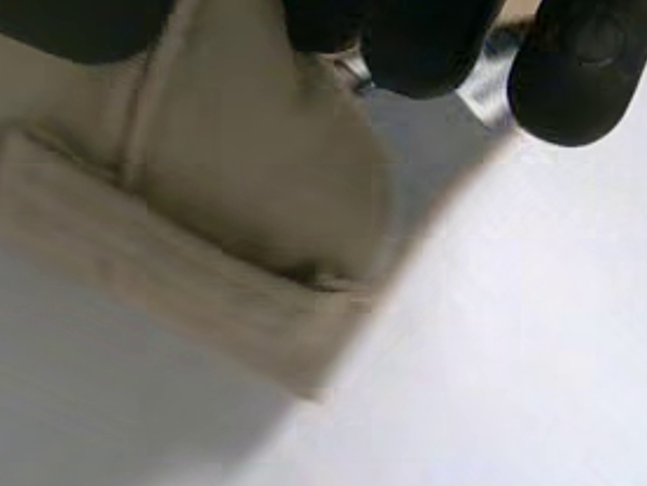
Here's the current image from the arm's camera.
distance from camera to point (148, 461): 7.1 inches
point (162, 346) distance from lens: 7.8 inches
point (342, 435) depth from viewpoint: 8.4 inches
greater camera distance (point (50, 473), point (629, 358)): Point (629, 358)
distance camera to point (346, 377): 8.9 inches
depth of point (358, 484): 8.2 inches
